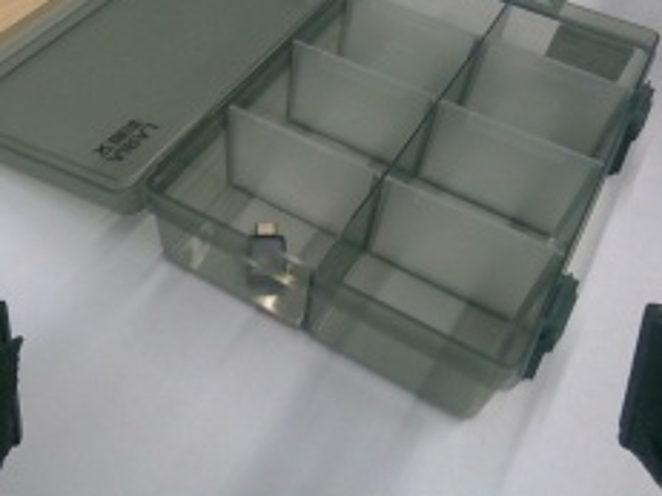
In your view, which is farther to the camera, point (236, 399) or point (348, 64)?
point (348, 64)

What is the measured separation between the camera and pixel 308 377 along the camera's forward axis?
21.5 centimetres

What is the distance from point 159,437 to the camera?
0.638 ft

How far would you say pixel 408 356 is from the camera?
0.656ft

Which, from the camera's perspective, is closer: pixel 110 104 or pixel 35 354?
pixel 35 354

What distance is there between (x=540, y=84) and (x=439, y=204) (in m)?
0.10

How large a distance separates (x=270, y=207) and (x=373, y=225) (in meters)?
0.05

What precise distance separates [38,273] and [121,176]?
0.160 feet

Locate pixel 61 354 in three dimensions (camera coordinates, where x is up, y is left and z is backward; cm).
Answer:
(-3.7, 9.4, -20.7)

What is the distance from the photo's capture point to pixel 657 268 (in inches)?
10.42

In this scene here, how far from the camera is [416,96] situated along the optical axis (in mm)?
249

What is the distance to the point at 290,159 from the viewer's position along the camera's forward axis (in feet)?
0.77

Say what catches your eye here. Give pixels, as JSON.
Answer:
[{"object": "box", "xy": [416, 184]}]

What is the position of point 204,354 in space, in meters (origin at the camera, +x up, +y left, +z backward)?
(-0.038, 0.045, -0.215)

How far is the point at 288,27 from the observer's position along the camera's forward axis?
0.33 metres

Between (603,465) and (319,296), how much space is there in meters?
0.11

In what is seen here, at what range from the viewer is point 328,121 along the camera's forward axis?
279 mm

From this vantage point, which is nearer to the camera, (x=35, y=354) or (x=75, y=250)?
(x=35, y=354)
